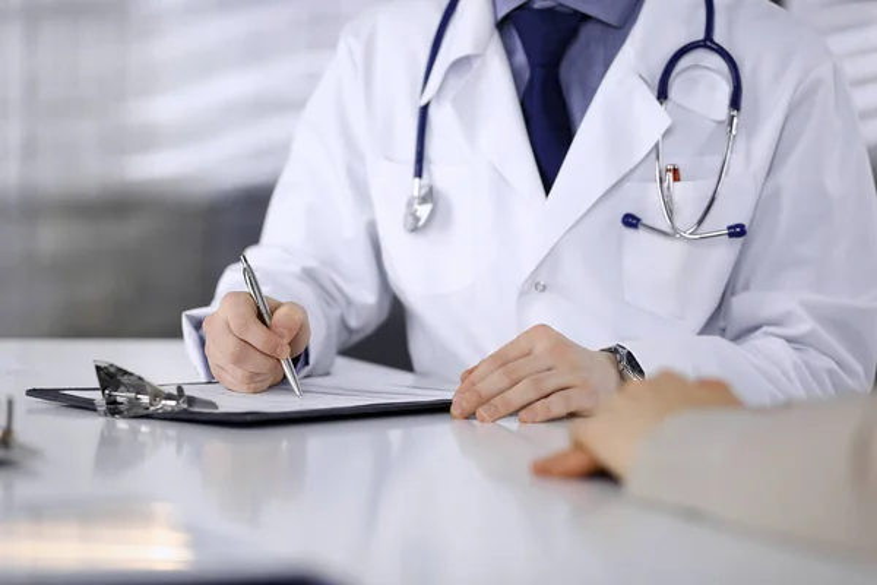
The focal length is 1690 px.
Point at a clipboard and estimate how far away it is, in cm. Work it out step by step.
Location: (217, 399)
Endpoints: (27, 394), (448, 405)
Size in the image = sqrt((448 - 27)^2 + (405 - 394)^2) = 421 px
Actual size: about 31.4 cm
Distance from the camera = focal length * actual size / size in the image = 1690 * 31.4 / 421 = 126.0 cm
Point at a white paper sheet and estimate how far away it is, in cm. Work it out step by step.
Location: (314, 397)
Endpoints: (72, 394), (452, 391)
Size in the image = sqrt((452 - 72)^2 + (394 - 391)^2) = 380 px
Actual size: about 30.7 cm
Distance from the camera = focal length * actual size / size in the image = 1690 * 30.7 / 380 = 136.5 cm
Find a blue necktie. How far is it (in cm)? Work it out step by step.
Location: (545, 84)
Endpoints: (544, 9), (548, 192)
Size in the image = sqrt((548 - 544)^2 + (192 - 9)^2) = 183 px
Actual size: about 18.2 cm
Distance from the camera = focal length * actual size / size in the image = 1690 * 18.2 / 183 = 168.1 cm
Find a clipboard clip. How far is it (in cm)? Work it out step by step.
Location: (139, 395)
Endpoints: (98, 383), (217, 408)
Size in the image = sqrt((217 - 98)^2 + (408 - 383)^2) = 122 px
Actual size: about 9.0 cm
Distance from the camera = focal length * actual size / size in the image = 1690 * 9.0 / 122 = 124.7 cm
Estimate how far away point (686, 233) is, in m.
1.582
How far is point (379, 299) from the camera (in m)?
1.816
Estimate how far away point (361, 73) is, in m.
1.817
